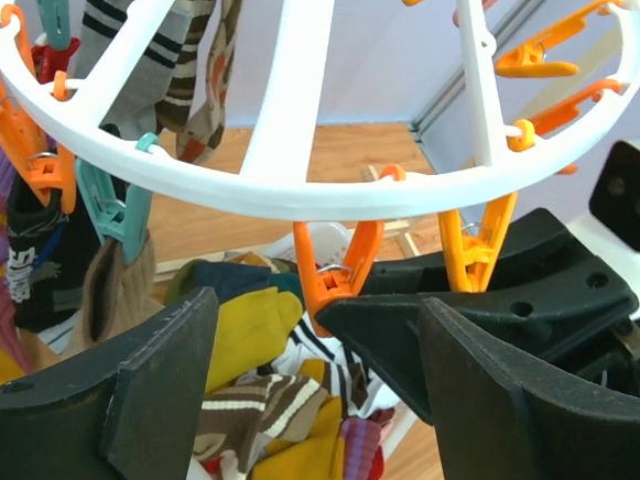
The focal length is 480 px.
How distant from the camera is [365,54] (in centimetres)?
80.6

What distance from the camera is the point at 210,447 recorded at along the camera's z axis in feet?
1.376

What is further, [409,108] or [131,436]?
[409,108]

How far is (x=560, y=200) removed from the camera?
0.862 meters

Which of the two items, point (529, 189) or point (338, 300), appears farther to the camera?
point (529, 189)

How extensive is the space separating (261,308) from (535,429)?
433 millimetres

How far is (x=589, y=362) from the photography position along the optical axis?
19.3cm

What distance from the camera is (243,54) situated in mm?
693

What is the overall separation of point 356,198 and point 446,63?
88.8 cm

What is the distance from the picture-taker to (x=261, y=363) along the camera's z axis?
49.0 centimetres

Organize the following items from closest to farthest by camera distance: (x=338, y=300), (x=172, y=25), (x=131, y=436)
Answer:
(x=131, y=436), (x=338, y=300), (x=172, y=25)

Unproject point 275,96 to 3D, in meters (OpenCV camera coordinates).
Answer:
(-0.016, -0.053, 0.175)

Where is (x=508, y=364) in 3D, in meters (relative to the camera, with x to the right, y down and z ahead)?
(0.036, 0.024, 0.089)

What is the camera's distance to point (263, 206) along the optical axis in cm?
15.0

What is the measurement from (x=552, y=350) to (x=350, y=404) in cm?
34.8

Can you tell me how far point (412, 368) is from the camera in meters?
0.198

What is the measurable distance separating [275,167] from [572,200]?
0.825 meters

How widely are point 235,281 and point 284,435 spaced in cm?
16.2

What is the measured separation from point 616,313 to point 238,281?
13.75 inches

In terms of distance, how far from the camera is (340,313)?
0.181 metres

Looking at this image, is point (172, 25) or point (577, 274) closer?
point (577, 274)

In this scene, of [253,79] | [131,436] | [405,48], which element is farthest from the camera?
[405,48]

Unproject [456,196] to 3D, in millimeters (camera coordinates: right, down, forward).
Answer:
(46, -15, 160)
